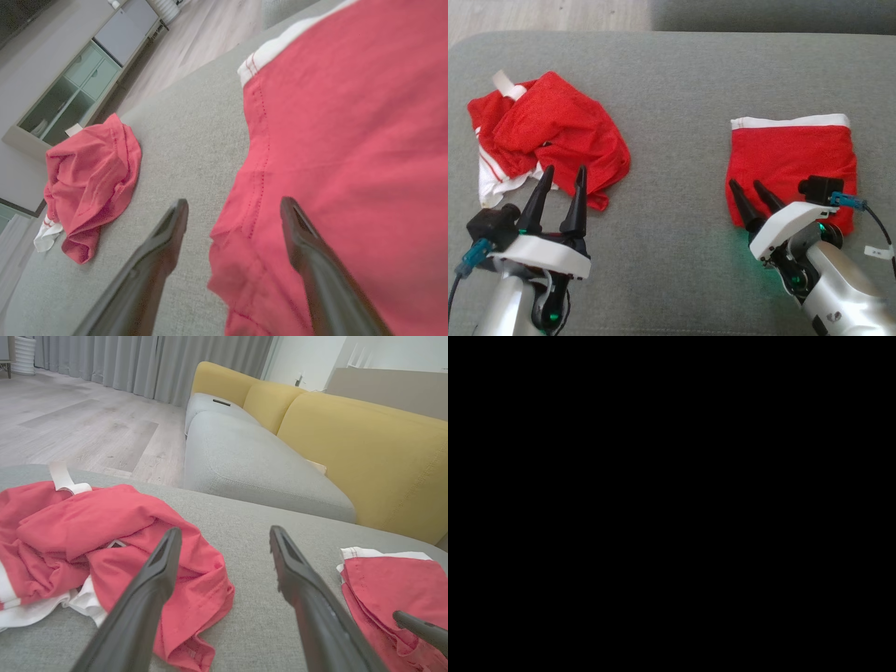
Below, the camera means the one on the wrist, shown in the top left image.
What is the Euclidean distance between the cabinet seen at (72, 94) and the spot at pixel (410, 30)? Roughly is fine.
2324 millimeters.
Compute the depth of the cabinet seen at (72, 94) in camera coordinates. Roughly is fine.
1928 millimeters.
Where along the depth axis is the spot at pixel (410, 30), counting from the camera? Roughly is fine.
76 millimeters.
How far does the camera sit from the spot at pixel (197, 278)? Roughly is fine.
136 millimeters.
